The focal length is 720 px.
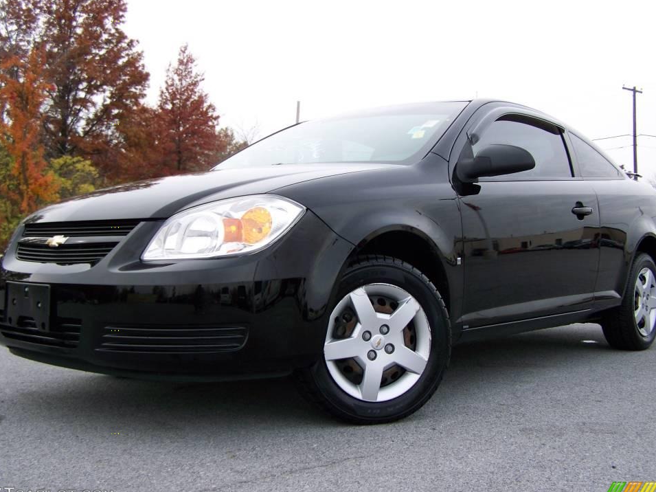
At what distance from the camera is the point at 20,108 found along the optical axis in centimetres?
1749

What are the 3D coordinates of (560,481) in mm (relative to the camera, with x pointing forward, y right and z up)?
(2346, 752, -762)

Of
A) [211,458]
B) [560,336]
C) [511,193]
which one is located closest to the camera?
[211,458]

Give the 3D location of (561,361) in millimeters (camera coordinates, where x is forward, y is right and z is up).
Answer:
(4548, 1465, -722)

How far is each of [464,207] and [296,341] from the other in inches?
46.9

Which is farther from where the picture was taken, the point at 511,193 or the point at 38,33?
the point at 38,33

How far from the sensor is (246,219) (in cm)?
273

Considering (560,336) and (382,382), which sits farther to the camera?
(560,336)

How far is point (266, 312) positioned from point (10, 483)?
999 mm

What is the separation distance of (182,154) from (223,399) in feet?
78.8

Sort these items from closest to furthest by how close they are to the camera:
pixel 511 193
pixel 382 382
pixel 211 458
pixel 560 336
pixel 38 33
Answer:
pixel 211 458, pixel 382 382, pixel 511 193, pixel 560 336, pixel 38 33

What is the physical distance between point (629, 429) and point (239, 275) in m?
1.73

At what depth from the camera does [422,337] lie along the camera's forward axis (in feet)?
10.1

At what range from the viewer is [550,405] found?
3.36 metres

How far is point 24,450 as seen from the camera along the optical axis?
262 cm

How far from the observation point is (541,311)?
12.9 feet

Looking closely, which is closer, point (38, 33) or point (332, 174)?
point (332, 174)

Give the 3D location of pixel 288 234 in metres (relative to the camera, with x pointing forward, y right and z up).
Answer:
(2.72, -0.15, 0.04)

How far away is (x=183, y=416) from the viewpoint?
3.11 metres

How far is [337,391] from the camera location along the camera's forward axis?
2860 millimetres

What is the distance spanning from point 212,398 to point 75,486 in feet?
3.85

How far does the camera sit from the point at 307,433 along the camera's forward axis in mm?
2859

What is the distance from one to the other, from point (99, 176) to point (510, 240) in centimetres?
2476
